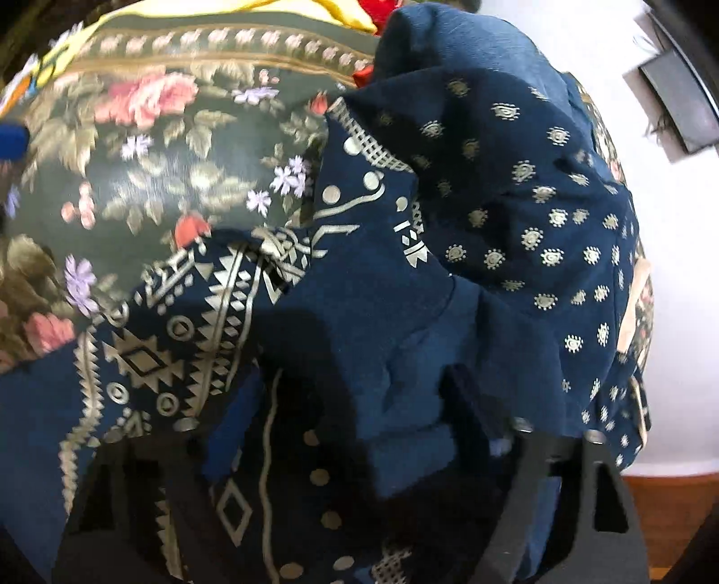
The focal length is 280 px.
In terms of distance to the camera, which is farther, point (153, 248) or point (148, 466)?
point (153, 248)

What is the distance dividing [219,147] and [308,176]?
4.5 cm

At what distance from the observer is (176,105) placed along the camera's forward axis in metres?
0.086

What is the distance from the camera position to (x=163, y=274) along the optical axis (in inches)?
3.30

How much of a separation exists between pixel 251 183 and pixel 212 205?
0.064 feet

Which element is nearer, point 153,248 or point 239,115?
point 153,248

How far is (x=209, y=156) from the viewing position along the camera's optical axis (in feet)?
0.302

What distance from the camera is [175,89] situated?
0.086 m

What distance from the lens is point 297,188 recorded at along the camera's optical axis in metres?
0.116

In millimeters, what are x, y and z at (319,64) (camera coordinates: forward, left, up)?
(138, 21, 157)

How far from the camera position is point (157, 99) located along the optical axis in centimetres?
8.0

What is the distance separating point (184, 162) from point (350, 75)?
14.6cm

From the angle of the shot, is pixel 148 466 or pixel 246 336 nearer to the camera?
pixel 148 466

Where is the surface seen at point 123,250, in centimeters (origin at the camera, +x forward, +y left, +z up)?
(7.5, 8.3, 1.7)

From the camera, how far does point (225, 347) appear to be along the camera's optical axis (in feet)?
0.309

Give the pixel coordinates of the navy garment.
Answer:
[516,224]

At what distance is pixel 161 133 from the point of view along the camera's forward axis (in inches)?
3.18

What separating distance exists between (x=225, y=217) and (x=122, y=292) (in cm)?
5.0
